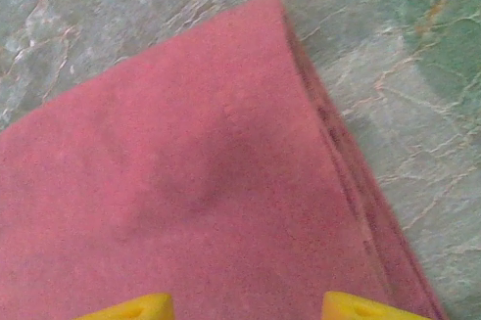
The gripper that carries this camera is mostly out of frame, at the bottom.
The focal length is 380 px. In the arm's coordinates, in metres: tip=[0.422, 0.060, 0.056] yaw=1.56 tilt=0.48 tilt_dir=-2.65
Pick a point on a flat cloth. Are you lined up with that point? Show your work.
Flat cloth: pixel (173, 199)
Spot straight below the gripper: (273, 267)
Offset right in the picture ≈ -0.030 m
Offset up in the picture ≈ 0.024 m
Picture right, in the arm's axes = (cos(yaw), sin(yaw)) = (cos(1.56), sin(1.56)) = (0.011, 1.000)
Picture up, in the arm's axes = (-sin(yaw), cos(yaw)) = (-1.000, 0.011)
Move = offset right × picture right + offset up × picture up = -0.030 × (0.011, 1.000) + 0.024 × (-1.000, 0.011) = (-0.024, -0.030) m
New position = tip + move = (0.422, 0.060) + (-0.024, -0.030) = (0.398, 0.030) m
Length of the move = √((-0.024)² + (-0.030)²) = 0.038 m
Lined up (within 0.02 m)? 0.038 ≥ 0.02, so no
